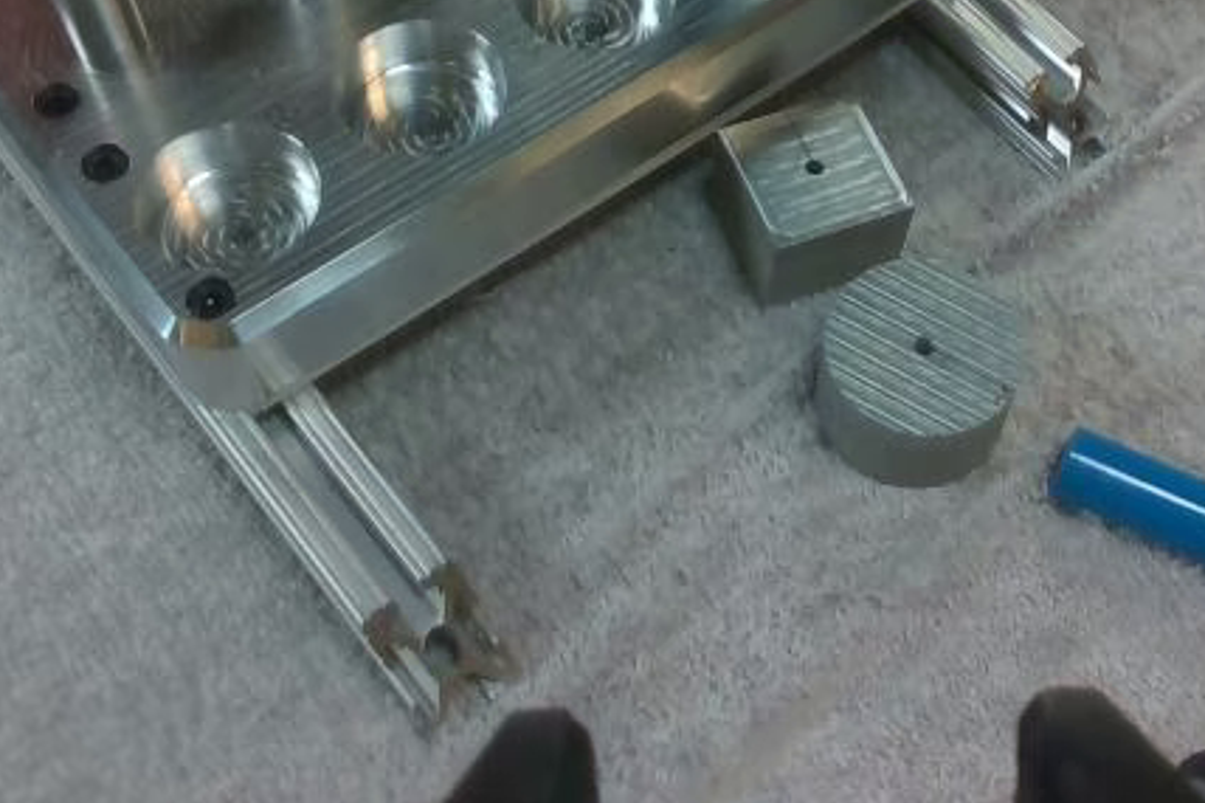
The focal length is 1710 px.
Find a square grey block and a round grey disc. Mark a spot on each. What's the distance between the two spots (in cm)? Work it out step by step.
Square grey block: pixel (809, 198), depth ≈ 41.6 cm
Round grey disc: pixel (916, 381), depth ≈ 39.4 cm
Difference in the image plane ≈ 5.0 cm
Depth difference = 41.6 - 39.4 = 2.2 cm
Total distance = √(difference in the image plane² + depth difference²) = √(5.0² + 2.2²) = 5.5 cm
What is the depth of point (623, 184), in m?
0.418
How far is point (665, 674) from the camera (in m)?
0.382
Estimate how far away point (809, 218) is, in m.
0.412
